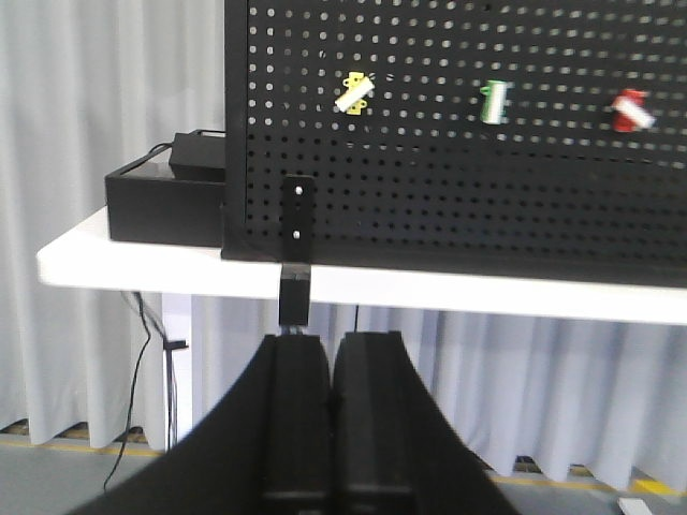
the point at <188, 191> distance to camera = 21.9 in
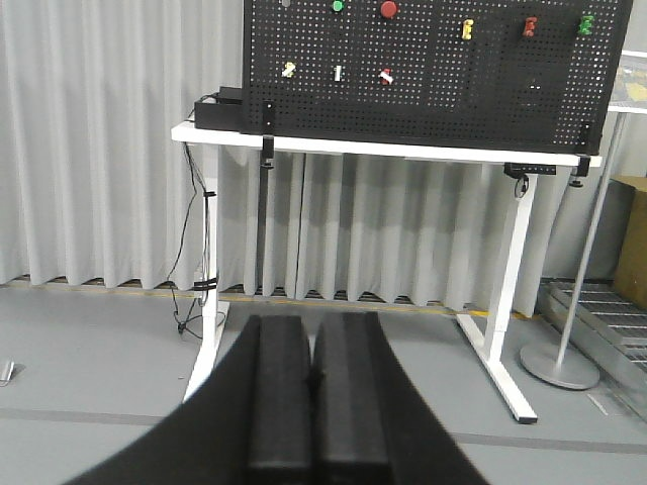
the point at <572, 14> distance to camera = 50.6 in
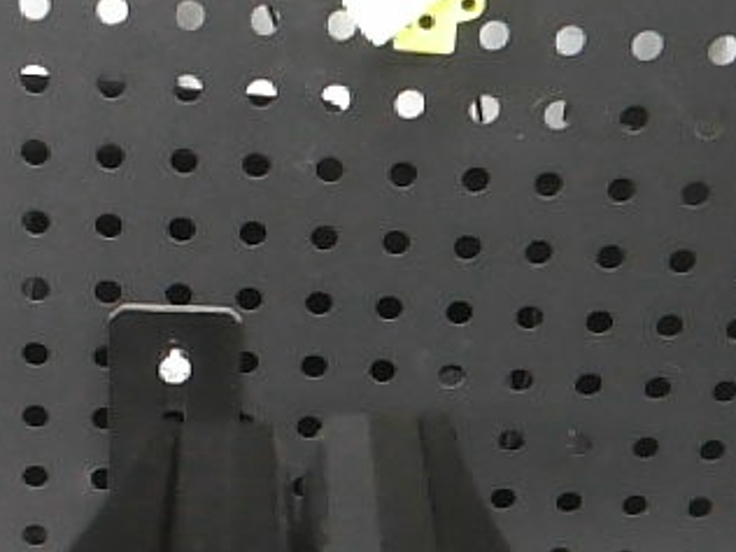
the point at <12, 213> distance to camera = 9.7 in
